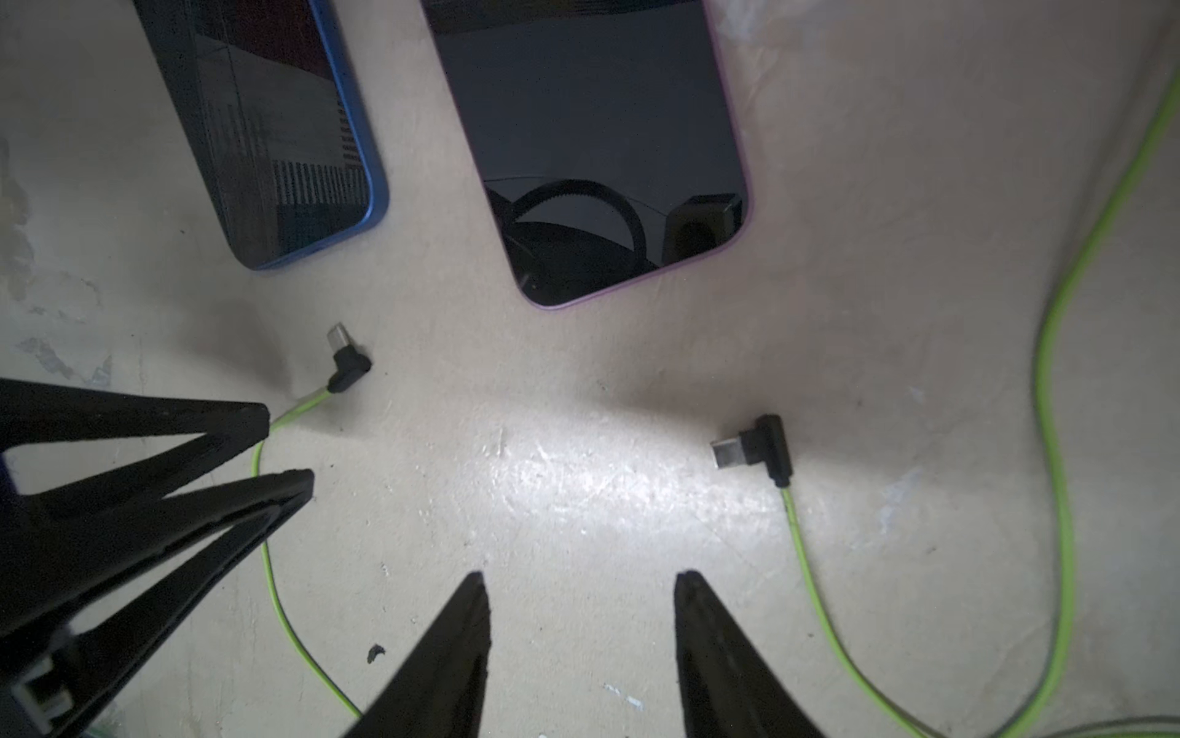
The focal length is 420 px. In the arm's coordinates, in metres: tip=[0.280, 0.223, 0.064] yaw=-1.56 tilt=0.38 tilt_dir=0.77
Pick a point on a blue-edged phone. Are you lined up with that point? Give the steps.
Blue-edged phone: pixel (252, 59)
Going straight down, the gripper lands at: (625, 491)
Gap right in the image: about -0.131 m
Gap up in the image: about 0.136 m
Image right, in the arm's axes = (cos(yaw), sin(yaw)) = (cos(-1.56), sin(-1.56)) = (0.011, -1.000)
Image up, in the arm's axes = (-sin(yaw), cos(yaw)) = (1.000, 0.011)
Move = gap right * image right + gap up * image up = -0.131 * (0.011, -1.000) + 0.136 * (1.000, 0.011) = (0.135, 0.132) m
Target = tip + move = (0.280, 0.223) + (0.135, 0.132) = (0.415, 0.355) m
Distance to move = sqrt(0.135^2 + 0.132^2) = 0.189 m
Lined up (within 0.02 m)? 0.189 >= 0.02, so no
